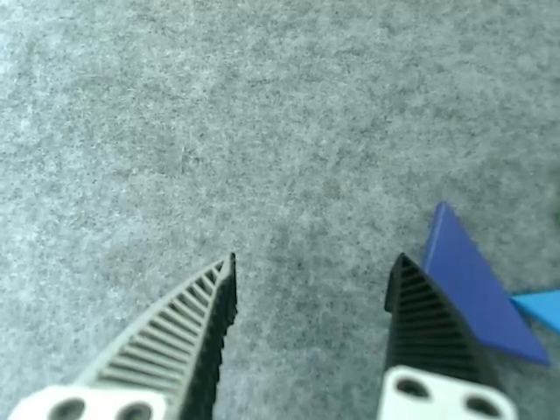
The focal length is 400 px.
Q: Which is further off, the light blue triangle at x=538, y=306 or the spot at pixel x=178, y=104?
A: The spot at pixel x=178, y=104
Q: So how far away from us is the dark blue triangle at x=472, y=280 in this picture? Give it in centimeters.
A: 13.1cm
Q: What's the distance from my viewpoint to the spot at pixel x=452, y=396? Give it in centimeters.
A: 7.7cm
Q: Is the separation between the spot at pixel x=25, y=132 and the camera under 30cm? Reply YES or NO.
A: YES
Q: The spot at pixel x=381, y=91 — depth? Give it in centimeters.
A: 16.4cm
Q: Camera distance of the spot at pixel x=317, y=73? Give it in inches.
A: 6.7in
